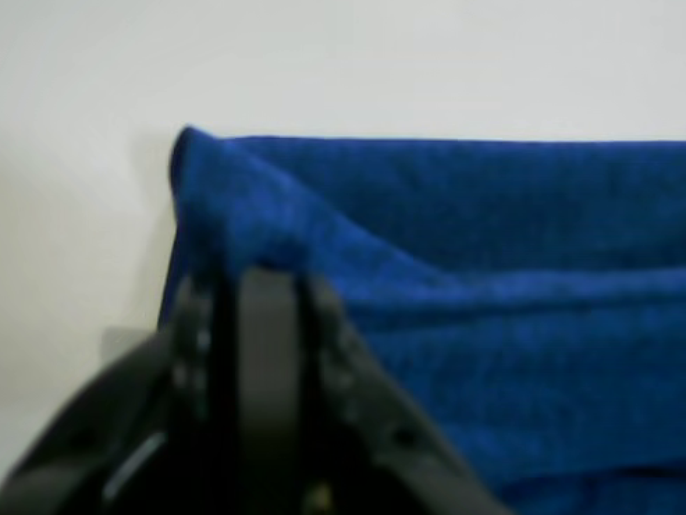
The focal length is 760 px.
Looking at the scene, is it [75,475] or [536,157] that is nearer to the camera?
[75,475]

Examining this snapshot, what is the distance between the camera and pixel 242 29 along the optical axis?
0.662 feet

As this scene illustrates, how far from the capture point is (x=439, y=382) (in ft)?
0.494

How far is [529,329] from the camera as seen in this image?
0.152 meters

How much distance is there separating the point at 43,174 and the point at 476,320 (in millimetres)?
115

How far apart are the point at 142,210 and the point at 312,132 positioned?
0.152 ft

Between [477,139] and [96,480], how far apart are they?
5.47 inches

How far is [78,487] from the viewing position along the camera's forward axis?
0.233 feet

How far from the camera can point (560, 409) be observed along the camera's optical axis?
15.1 centimetres

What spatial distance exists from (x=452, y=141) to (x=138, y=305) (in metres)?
0.082

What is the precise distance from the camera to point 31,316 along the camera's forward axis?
0.592 ft

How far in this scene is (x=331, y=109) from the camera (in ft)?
0.637

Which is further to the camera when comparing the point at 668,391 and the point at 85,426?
the point at 668,391

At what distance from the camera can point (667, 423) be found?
0.152 m

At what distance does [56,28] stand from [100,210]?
0.054 m

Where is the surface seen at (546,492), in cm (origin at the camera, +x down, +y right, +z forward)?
(4.8, 4.1, 15.5)

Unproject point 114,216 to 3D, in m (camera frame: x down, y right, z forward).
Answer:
(-0.010, -0.058, 0.188)

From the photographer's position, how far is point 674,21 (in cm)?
19.8

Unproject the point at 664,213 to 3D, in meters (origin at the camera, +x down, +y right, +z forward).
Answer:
(-0.008, 0.067, 0.171)

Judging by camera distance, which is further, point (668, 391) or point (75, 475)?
point (668, 391)

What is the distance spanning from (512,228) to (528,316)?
0.025 m
